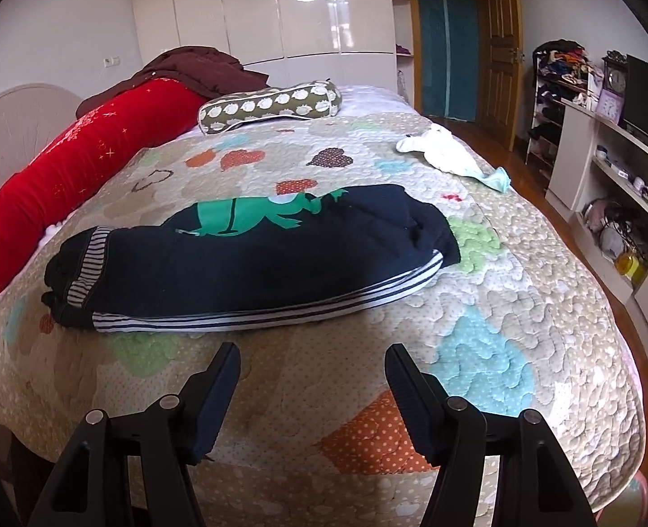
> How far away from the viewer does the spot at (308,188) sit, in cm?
roughly 34.9 centimetres
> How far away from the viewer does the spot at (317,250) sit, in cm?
roughly 22.7 centimetres
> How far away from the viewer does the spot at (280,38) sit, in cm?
roughly 156.2 centimetres
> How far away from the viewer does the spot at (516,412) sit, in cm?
roughly 13.2 centimetres
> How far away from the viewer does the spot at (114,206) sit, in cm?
roughly 41.0 centimetres
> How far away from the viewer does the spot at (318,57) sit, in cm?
roughly 167.7 centimetres
